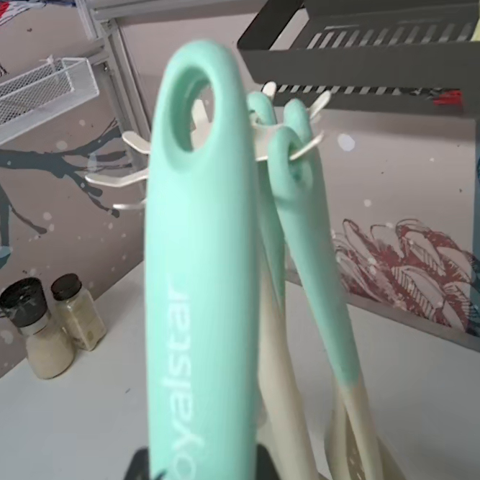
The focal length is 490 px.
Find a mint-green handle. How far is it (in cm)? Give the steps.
Pixel: (203, 184)
Edge pixels: (147, 335), (257, 335)
Size in the image = 257 - 147 = 110 px
Physical size ≈ 1.9 cm
Distance = focal length · physical size / size in the image = 490 · 1.9 / 110 = 8.5 cm
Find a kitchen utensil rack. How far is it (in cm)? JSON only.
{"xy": [390, 13], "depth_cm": 45.0}
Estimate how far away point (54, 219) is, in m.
0.821
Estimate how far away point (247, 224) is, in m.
0.080
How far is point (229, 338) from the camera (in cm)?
7.9
